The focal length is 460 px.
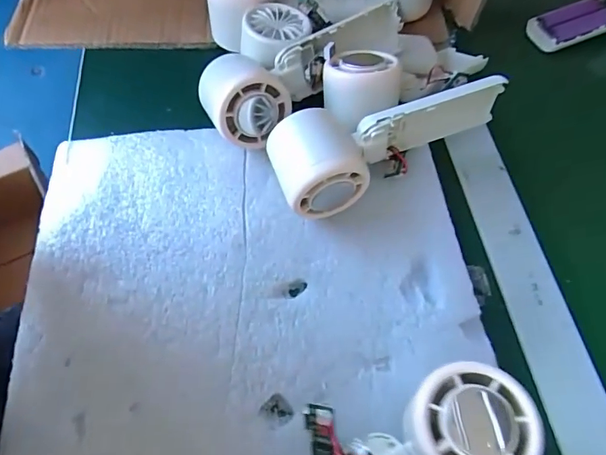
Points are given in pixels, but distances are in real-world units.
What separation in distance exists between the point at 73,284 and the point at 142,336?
0.059m

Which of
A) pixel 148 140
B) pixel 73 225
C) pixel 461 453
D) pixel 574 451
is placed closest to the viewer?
pixel 461 453

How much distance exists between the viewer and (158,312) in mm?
280

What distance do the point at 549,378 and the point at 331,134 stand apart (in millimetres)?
208

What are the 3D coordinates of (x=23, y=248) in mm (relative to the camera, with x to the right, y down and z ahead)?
(-674, 51, 1103)

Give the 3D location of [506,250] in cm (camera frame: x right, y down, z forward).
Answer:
(14.6, 1.7, 32.8)

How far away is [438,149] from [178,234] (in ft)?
0.655

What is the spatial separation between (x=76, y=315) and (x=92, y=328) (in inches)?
0.54

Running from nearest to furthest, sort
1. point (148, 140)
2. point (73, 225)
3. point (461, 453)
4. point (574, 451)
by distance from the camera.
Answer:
point (461, 453), point (574, 451), point (73, 225), point (148, 140)

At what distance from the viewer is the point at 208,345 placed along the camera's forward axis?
27.1 centimetres

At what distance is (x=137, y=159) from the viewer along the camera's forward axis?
0.339 meters

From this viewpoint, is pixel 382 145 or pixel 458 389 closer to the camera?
pixel 458 389

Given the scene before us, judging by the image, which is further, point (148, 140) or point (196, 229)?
point (148, 140)

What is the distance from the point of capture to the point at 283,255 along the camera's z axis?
0.305 meters

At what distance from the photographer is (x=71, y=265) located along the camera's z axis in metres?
0.294

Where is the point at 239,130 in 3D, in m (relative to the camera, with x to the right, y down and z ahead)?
(-0.045, -0.070, 0.326)

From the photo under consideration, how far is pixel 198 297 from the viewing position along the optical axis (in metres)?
0.288

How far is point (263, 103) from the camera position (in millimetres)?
338

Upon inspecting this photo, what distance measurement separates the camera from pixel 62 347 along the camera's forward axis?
26.7 cm

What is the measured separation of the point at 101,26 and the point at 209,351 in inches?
12.38

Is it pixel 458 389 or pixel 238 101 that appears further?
pixel 238 101

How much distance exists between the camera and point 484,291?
31.4 cm

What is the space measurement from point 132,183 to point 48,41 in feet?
0.590
